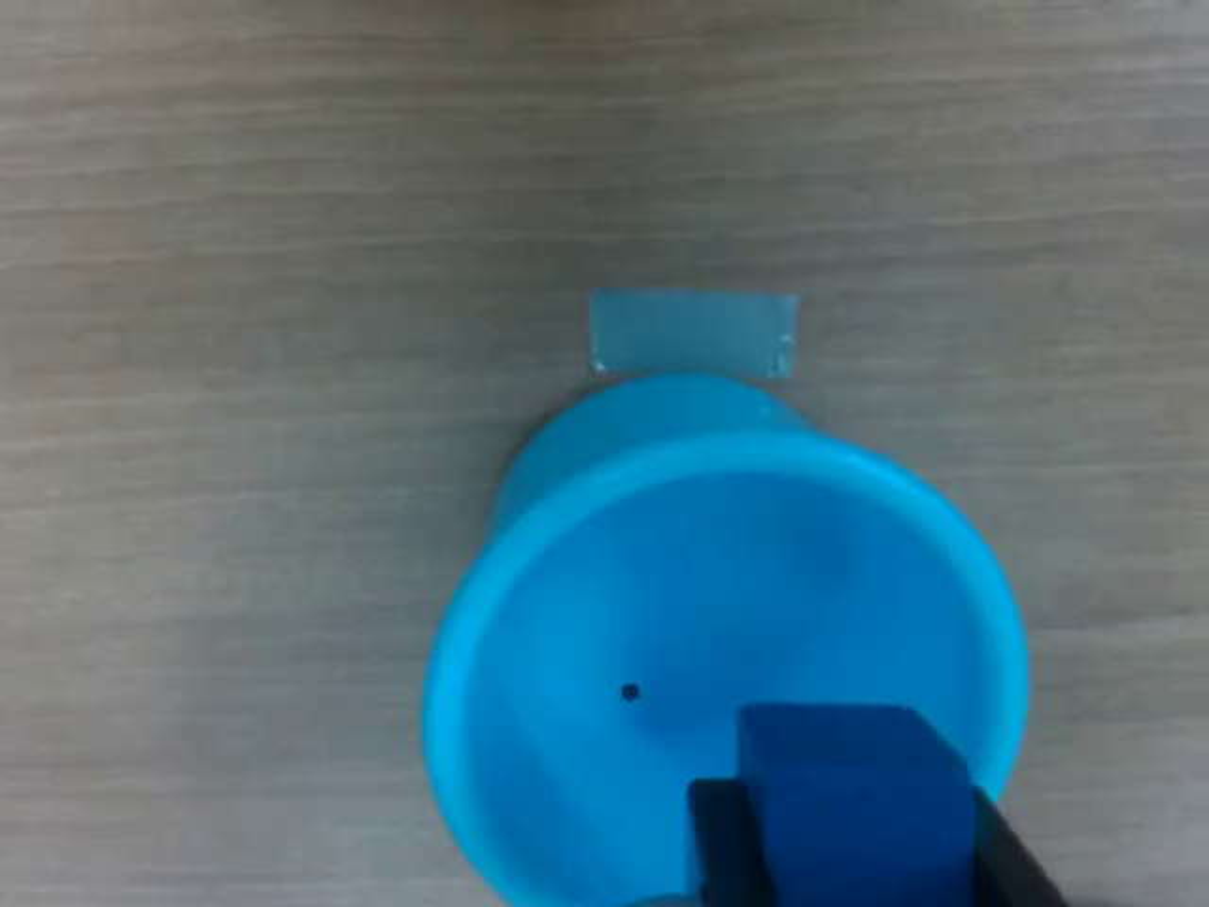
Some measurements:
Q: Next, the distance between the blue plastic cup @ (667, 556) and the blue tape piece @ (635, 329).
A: Around 2.0 inches.
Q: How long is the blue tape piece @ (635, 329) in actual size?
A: Around 1.7 inches.
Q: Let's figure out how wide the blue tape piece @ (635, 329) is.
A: Around 0.7 inches.
